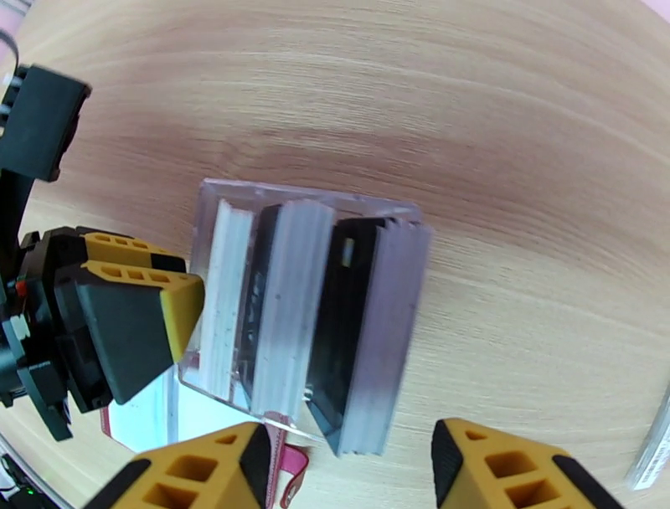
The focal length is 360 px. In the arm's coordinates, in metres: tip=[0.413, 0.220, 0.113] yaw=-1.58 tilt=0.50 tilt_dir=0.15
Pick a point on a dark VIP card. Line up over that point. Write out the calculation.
Dark VIP card: pixel (268, 216)
Going straight down, the gripper lands at: (359, 407)
Gap right in the image ≈ -0.036 m
Gap up in the image ≈ 0.068 m
Image right, in the arm's axes = (cos(yaw), sin(yaw)) = (cos(-1.58), sin(-1.58)) = (-0.009, -1.000)
Image up, in the arm's axes = (-sin(yaw), cos(yaw)) = (1.000, -0.009)
Move = gap right × image right + gap up × image up = -0.036 × (-0.009, -1.000) + 0.068 × (1.000, -0.009) = (0.068, 0.035) m
New position = tip + move = (0.413, 0.220) + (0.068, 0.035) = (0.481, 0.255) m
Length of the move = √(0.068² + 0.035²) = 0.076 m
Lined up to begin with (within 0.02 m)? 0.076 ≥ 0.02, so no
